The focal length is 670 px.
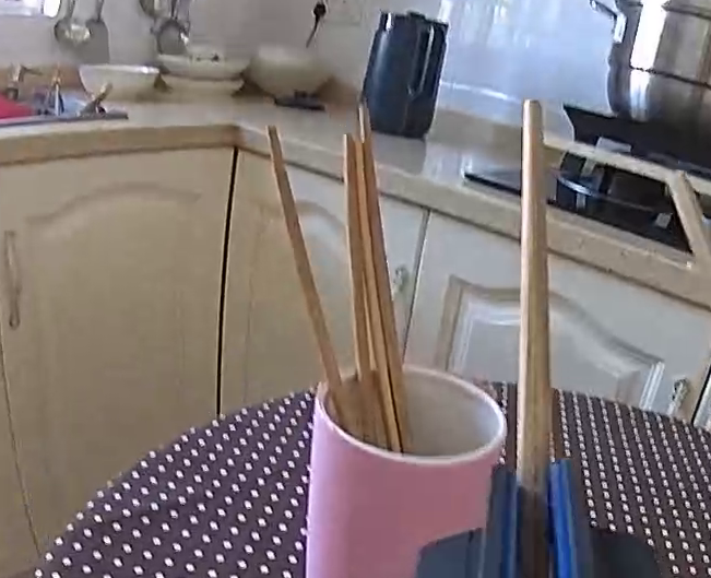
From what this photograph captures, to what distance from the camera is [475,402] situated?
0.286m

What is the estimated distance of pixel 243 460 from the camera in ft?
1.308

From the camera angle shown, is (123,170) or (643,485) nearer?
(643,485)

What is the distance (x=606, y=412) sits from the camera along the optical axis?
50.4 cm

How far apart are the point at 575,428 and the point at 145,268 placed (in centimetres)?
74.8

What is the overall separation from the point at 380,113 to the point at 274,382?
0.505m

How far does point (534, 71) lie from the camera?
1.314 m

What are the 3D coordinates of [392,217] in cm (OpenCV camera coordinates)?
(4.8, -9.4, 89.0)

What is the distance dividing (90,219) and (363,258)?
0.741m

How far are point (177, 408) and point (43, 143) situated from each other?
0.530 m

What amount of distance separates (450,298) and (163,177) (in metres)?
0.474

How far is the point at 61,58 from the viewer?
4.233 ft

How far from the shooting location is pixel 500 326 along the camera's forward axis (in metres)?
0.812

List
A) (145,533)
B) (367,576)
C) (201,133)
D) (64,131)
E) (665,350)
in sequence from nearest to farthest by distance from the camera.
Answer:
(367,576), (145,533), (665,350), (64,131), (201,133)

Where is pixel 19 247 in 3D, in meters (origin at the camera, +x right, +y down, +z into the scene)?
(-0.466, -0.058, 0.835)

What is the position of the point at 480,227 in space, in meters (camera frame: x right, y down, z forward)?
(0.150, -0.075, 0.803)

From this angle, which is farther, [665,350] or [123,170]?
[123,170]

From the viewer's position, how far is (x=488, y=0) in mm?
1348

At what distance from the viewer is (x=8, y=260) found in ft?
2.717

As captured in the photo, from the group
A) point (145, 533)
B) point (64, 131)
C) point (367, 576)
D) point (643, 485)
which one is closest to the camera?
point (367, 576)

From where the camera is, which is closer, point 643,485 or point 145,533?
point 145,533

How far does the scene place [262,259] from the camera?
3.576 feet

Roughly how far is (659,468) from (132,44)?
1.413m
